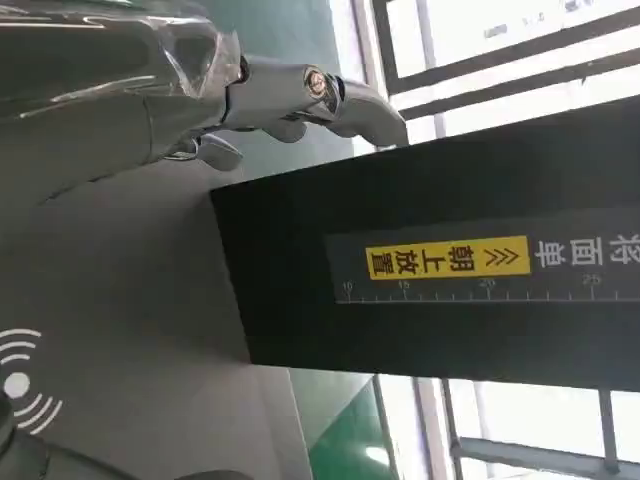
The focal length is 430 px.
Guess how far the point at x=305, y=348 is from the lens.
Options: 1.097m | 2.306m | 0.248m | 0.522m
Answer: 0.248m
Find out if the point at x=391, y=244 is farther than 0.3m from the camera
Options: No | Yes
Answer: No
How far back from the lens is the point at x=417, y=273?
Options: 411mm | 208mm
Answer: 208mm
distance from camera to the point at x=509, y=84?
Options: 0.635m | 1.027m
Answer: 1.027m
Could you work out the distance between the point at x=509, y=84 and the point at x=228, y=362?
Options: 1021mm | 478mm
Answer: 1021mm
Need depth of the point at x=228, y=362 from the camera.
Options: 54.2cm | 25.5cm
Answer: 25.5cm
